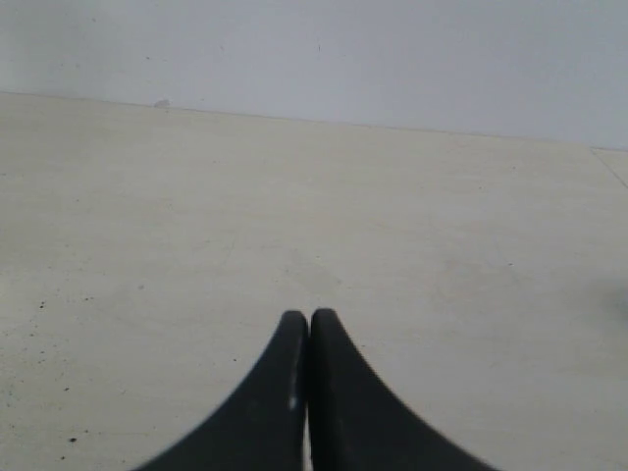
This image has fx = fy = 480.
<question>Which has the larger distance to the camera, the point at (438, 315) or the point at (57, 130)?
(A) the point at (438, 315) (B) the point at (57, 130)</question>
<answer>(B)</answer>
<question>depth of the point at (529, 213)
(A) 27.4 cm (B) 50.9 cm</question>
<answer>(B)</answer>
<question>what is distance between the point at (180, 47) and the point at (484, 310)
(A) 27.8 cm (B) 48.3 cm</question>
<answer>(B)</answer>
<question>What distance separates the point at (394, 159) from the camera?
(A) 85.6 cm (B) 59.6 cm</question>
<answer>(B)</answer>
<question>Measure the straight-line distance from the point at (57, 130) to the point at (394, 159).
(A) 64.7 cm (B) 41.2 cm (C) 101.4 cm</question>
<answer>(B)</answer>
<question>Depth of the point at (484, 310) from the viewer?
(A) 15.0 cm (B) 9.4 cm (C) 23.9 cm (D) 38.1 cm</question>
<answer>(D)</answer>
